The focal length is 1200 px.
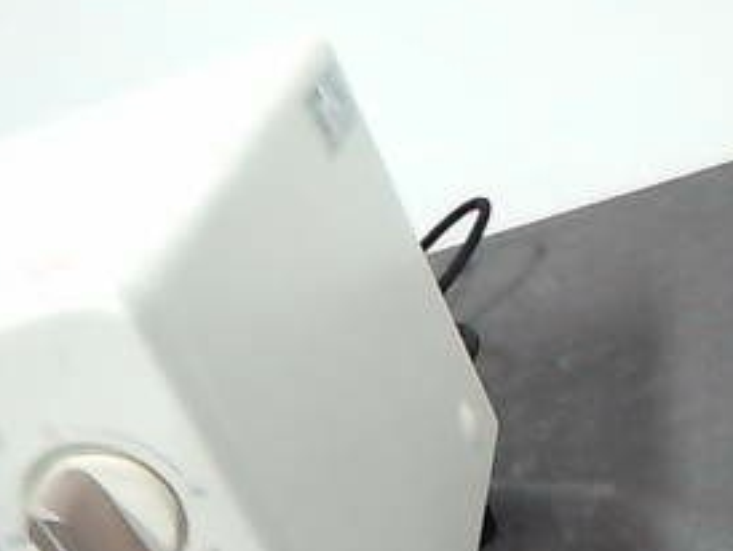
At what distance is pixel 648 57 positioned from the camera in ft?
2.32

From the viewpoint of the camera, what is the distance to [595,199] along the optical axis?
0.75m

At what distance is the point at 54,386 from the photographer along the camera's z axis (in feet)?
0.89

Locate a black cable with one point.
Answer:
(464,255)

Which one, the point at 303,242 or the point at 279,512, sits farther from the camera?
the point at 303,242

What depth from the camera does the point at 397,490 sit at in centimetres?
36.9

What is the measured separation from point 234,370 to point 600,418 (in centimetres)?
27.8

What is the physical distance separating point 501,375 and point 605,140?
20.4 cm

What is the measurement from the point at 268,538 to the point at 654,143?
508 mm

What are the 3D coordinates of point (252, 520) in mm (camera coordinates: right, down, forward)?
(-26, 57, 282)

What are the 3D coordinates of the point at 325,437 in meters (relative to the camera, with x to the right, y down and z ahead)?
(-0.011, 0.044, 0.330)

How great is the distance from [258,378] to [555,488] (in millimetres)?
231

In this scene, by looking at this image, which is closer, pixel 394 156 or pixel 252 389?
pixel 252 389

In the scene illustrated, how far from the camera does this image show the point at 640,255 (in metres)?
0.66

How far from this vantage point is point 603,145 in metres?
0.74

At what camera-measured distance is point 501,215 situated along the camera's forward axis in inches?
30.31

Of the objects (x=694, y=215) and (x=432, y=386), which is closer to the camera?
(x=432, y=386)

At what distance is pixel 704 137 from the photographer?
2.376 ft
